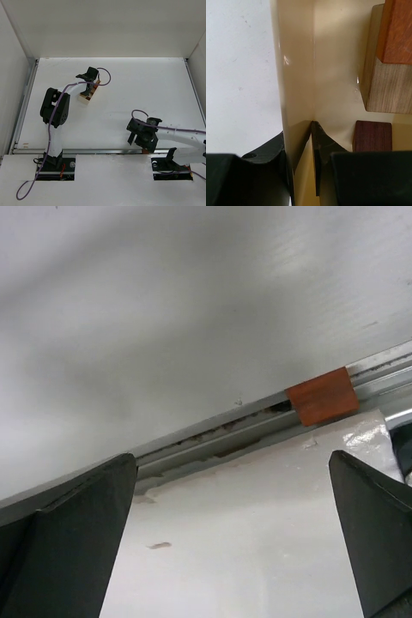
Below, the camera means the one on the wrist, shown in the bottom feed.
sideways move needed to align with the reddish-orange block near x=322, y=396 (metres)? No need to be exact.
right: 0.04

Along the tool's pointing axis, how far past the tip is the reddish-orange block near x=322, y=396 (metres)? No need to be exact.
0.03

